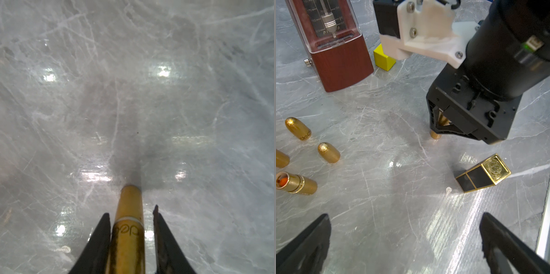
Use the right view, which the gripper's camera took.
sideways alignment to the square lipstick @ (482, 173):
Right 78 millimeters
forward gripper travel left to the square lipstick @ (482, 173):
61 millimeters
